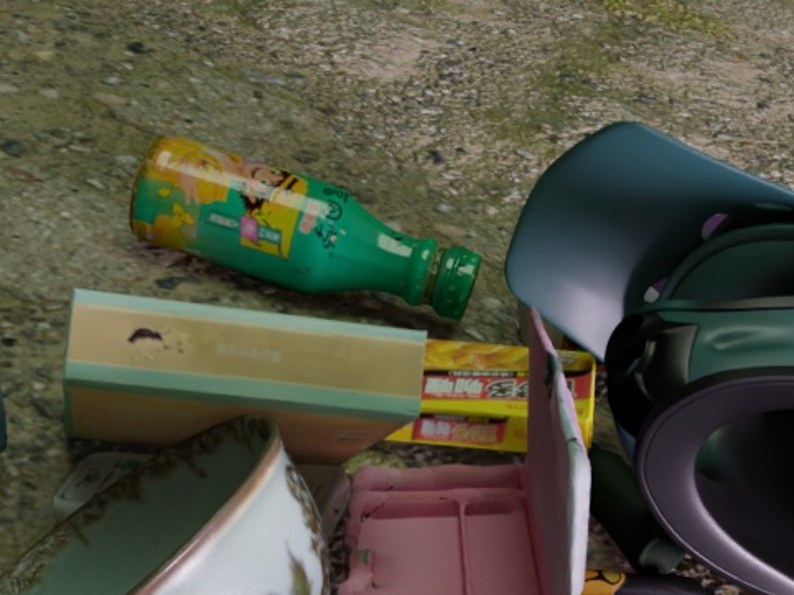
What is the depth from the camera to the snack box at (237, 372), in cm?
68.4
